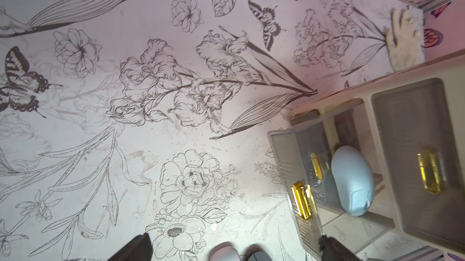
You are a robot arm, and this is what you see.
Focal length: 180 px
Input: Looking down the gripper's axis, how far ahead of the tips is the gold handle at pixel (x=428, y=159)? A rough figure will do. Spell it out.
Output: eleven centimetres
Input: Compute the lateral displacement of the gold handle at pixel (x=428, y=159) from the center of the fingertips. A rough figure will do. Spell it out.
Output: right twenty-two centimetres
